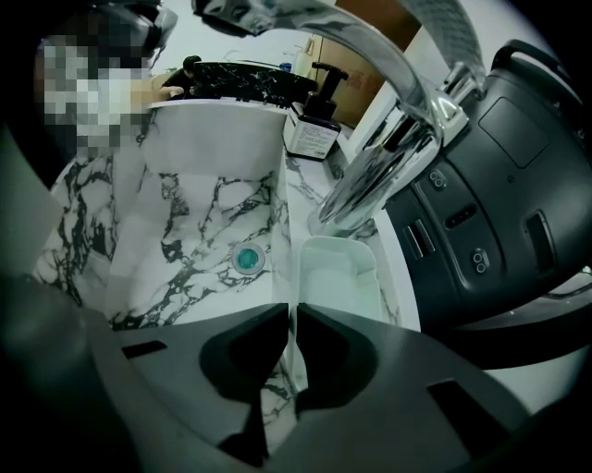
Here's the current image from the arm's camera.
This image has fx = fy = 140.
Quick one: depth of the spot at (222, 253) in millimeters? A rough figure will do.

232 millimetres

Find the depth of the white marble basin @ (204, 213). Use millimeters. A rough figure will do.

252 millimetres

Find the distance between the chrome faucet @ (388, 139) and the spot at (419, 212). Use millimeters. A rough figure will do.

401 millimetres

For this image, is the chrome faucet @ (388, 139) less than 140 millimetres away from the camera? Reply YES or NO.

YES

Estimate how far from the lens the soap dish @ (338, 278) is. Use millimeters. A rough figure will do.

139 millimetres

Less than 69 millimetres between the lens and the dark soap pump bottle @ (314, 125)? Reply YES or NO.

NO

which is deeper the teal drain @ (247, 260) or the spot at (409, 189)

the spot at (409, 189)

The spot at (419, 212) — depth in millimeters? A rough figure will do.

323 millimetres

